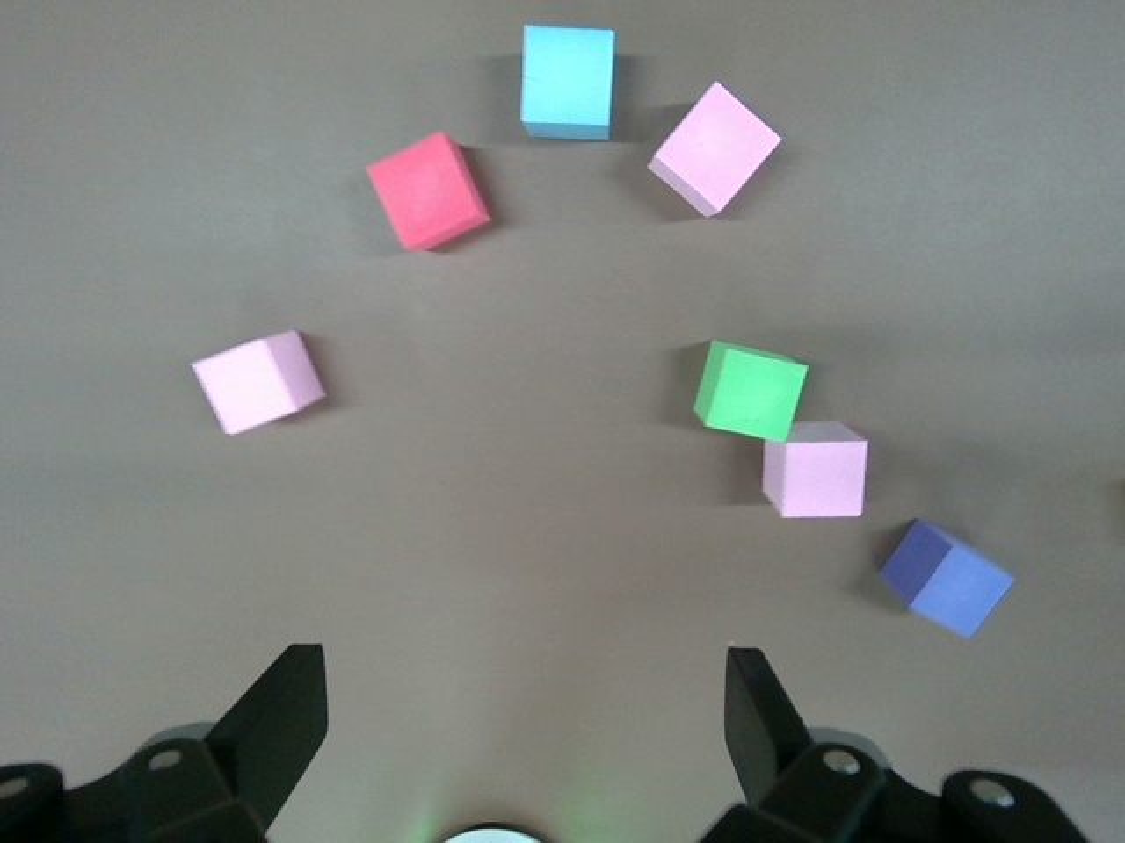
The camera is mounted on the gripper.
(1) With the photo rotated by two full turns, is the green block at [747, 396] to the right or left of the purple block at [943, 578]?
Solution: Left.
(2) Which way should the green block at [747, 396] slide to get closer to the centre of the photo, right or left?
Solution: Left.
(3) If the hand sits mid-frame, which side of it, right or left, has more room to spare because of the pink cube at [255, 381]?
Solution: Right.
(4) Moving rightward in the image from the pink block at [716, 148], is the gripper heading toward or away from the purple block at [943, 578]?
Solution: Toward.
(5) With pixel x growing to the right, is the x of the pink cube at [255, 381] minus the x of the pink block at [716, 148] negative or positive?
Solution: Negative.
